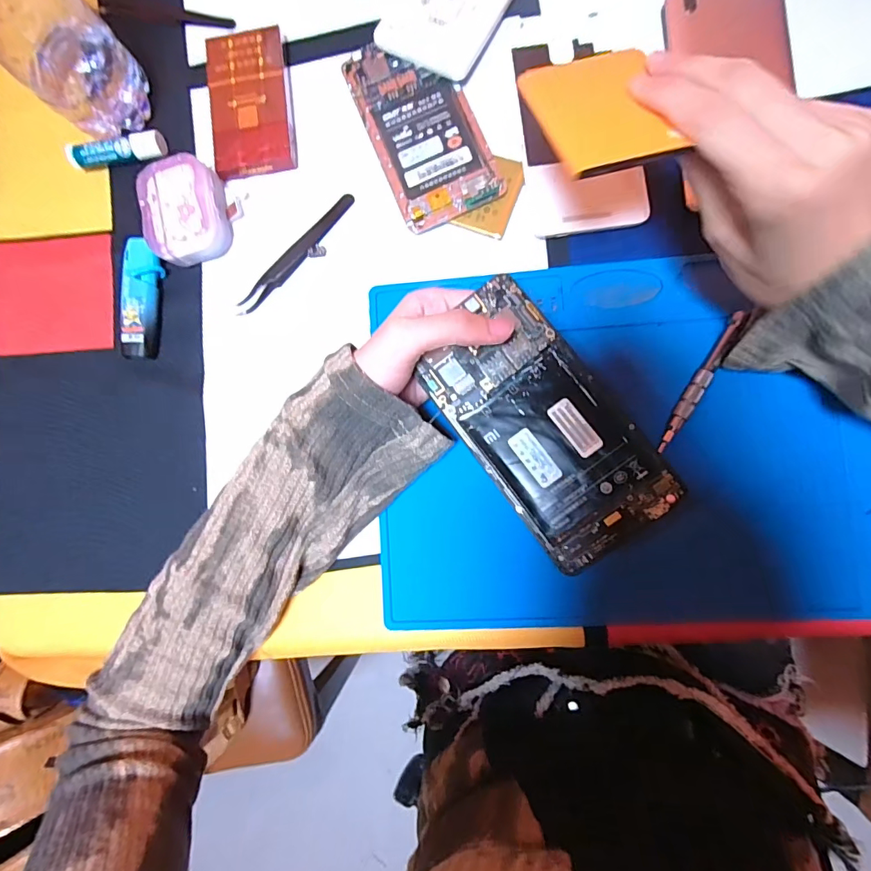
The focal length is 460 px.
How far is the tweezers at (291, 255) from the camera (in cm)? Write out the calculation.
Edges: (243, 312), (352, 205)
Physical span parallel to the image plane ≈ 10.5 cm
Span in pixels = √((352 - 243)² + (312 - 205)²) = 153 px
Depth = focal length × physical span / span in pixels = 460 × 10.5 / 153 = 31.6 cm
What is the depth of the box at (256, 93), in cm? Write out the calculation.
Edges: (242, 31), (257, 175)
Physical span parallel to the image plane ≈ 10.2 cm
Span in pixels = √((257 - 242)² + (175 - 31)²) = 145 px
Depth = focal length × physical span / span in pixels = 460 × 10.2 / 145 = 32.4 cm
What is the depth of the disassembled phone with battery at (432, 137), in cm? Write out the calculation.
Edges: (372, 43), (448, 223)
Physical span parallel to the image plane ≈ 13.3 cm
Span in pixels = √((448 - 372)² + (223 - 43)²) = 195 px
Depth = focal length × physical span / span in pixels = 460 × 13.3 / 195 = 31.4 cm
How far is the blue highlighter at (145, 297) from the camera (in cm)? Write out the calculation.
Edges: (143, 238), (134, 358)
Physical span parallel to the image plane ≈ 8.5 cm
Span in pixels = √((143 - 134)² + (358 - 238)²) = 120 px
Depth = focal length × physical span / span in pixels = 460 × 8.5 / 120 = 32.6 cm
